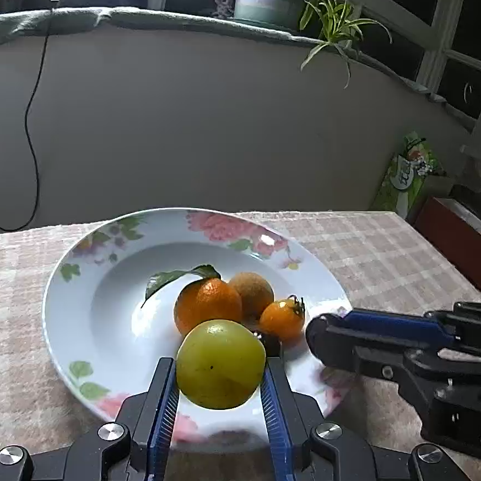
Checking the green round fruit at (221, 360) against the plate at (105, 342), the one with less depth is the green round fruit.
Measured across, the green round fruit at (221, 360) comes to 2.9 cm.
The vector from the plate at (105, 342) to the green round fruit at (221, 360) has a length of 8.7 cm.
